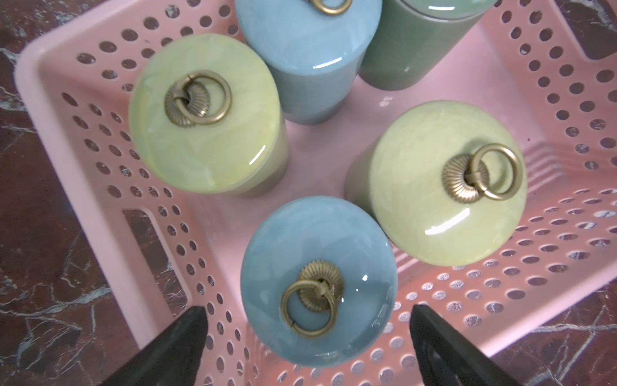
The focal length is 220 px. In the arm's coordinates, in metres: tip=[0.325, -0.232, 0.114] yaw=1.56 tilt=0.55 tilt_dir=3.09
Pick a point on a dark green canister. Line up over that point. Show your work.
Dark green canister: at (416, 40)
Going straight down, the gripper lands at: (308, 312)
Gap right in the image ≈ 0.069 m
Gap up in the image ≈ 0.143 m
Image right, in the arm's axes = (cos(yaw), sin(yaw)) = (cos(1.56), sin(1.56)) = (0.011, 1.000)
Image up, in the arm's axes = (-sin(yaw), cos(yaw)) = (-1.000, 0.011)
Move = gap right × image right + gap up × image up = 0.069 × (0.011, 1.000) + 0.143 × (-1.000, 0.011) = (-0.142, 0.071) m
New position = tip + move = (0.325, -0.232) + (-0.142, 0.071) = (0.183, -0.161) m
Distance to move = √((-0.142)² + 0.071²) = 0.159 m
Lined up to begin with (within 0.02 m)? 0.159 ≥ 0.02, so no
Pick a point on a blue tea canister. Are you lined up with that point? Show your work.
Blue tea canister: at (318, 280)
Going straight down, the gripper lands at: (308, 312)
Gap right in the image ≈ 0.005 m
Gap up in the image ≈ 0.013 m
Image right, in the arm's axes = (cos(yaw), sin(yaw)) = (cos(1.56), sin(1.56)) = (0.011, 1.000)
Image up, in the arm's axes = (-sin(yaw), cos(yaw)) = (-1.000, 0.011)
Move = gap right × image right + gap up × image up = 0.005 × (0.011, 1.000) + 0.013 × (-1.000, 0.011) = (-0.013, 0.005) m
New position = tip + move = (0.325, -0.232) + (-0.013, 0.005) = (0.312, -0.227) m
Distance to move = √((-0.013)² + 0.005²) = 0.014 m
Lined up (within 0.02 m)? 0.014 < 0.02, so yes
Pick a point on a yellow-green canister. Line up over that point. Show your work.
Yellow-green canister: at (447, 184)
Going straight down, the gripper lands at: (308, 312)
Gap right in the image ≈ 0.065 m
Gap up in the image ≈ 0.055 m
Image right, in the arm's axes = (cos(yaw), sin(yaw)) = (cos(1.56), sin(1.56)) = (0.011, 1.000)
Image up, in the arm's axes = (-sin(yaw), cos(yaw)) = (-1.000, 0.011)
Move = gap right × image right + gap up × image up = 0.065 × (0.011, 1.000) + 0.055 × (-1.000, 0.011) = (-0.054, 0.066) m
New position = tip + move = (0.325, -0.232) + (-0.054, 0.066) = (0.271, -0.166) m
Distance to move = √((-0.054)² + 0.066²) = 0.085 m
Lined up to begin with (within 0.02 m)? 0.085 ≥ 0.02, so no
